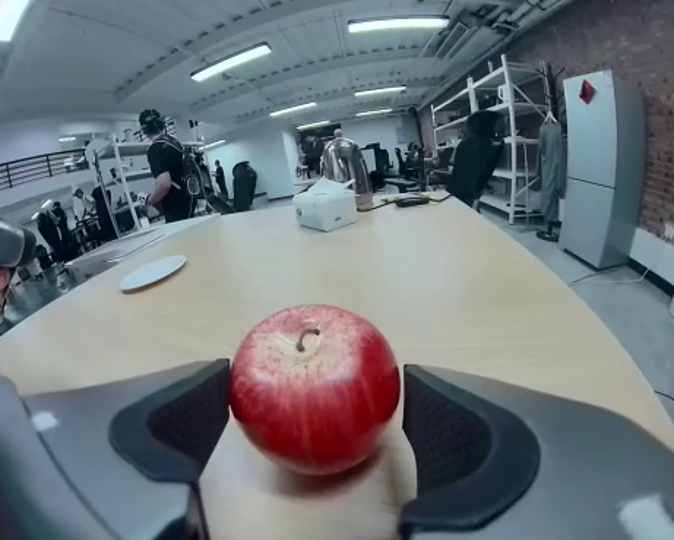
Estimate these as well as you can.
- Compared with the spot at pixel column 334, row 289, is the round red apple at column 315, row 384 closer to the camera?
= yes
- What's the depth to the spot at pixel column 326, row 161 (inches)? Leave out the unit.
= 23.5
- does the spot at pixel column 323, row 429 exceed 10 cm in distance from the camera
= no
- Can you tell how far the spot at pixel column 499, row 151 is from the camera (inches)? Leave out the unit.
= 41.5
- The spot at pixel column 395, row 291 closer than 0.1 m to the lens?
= no
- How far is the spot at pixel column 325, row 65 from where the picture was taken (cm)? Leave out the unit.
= 309.5
